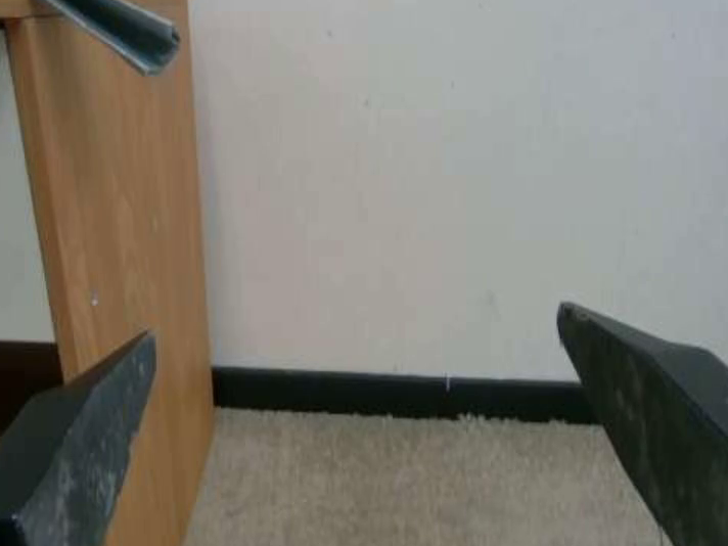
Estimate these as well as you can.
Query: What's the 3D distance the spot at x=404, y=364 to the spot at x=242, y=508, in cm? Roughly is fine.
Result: 29 cm
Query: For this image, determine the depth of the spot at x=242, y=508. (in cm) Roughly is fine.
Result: 62 cm
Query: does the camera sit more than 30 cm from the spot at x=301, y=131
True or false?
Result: True
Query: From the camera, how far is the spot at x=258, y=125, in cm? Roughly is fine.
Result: 65 cm
